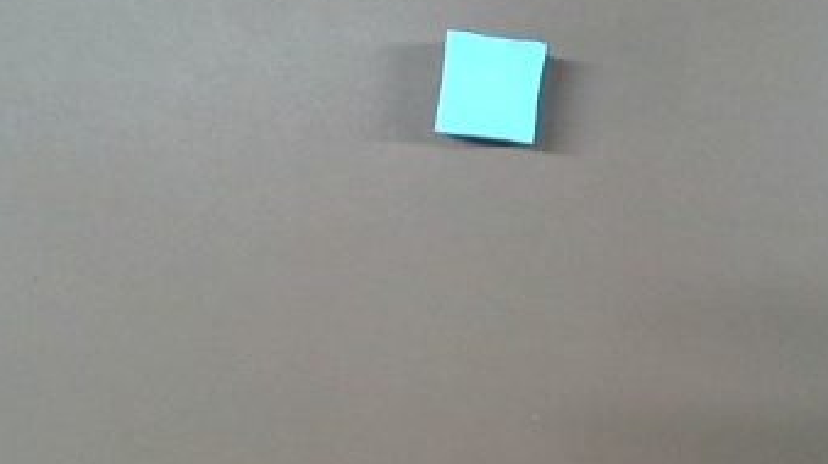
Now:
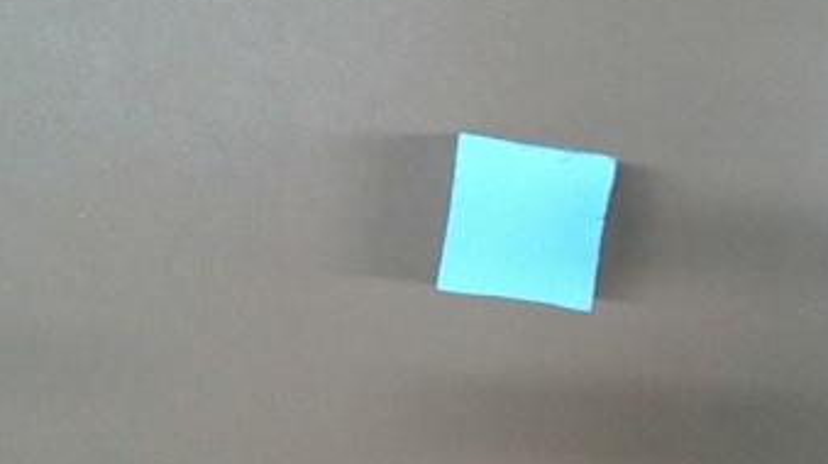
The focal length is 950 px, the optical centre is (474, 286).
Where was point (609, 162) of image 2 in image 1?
[543, 44]
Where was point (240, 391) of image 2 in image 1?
[308, 221]
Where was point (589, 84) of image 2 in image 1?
[536, 6]
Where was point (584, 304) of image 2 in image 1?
[529, 137]
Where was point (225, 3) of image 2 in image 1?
out of view
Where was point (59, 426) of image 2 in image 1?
[188, 248]
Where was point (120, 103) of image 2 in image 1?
[228, 29]
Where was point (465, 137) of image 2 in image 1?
[450, 33]
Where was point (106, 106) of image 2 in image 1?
[219, 31]
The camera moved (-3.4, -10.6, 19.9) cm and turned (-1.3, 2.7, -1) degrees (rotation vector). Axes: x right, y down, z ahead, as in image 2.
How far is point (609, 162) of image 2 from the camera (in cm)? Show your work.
Same point in image 1: (543, 44)
Lens distortion: small
Without the rotation = (543, 44) rotated by (1.3, -2.7, 1) degrees = (503, 22)
Parallax in y = 22 - 162 = -140 px
Pixels from centre = 22 - 286 = -264 px
Depth = (focal length · move down - pixels from centre · move ahead) / parallax = (950 · (-10.6) - (-264) · 19.9) / (-140) = (-10070 - (-5253.6)) / (-140) = -4816.4 / (-140) = 34.4 cm
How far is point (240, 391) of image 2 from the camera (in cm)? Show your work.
Same point in image 1: (308, 221)
Lens distortion: small
Without the rotation = (308, 221) rotated by (1.3, -2.7, 1) degrees = (262, 195)
Parallax in y = 195 - 391 = -196 px
Pixels from centre = 195 - 286 = -91 px
Depth = (focal length · move down - pixels from centre · move ahead) / parallax = (950 · (-10.6) - (-91) · 19.9) / (-196) = (-10070 - (-1810.9)) / (-196) = -8259.1 / (-196) = 42.1 cm
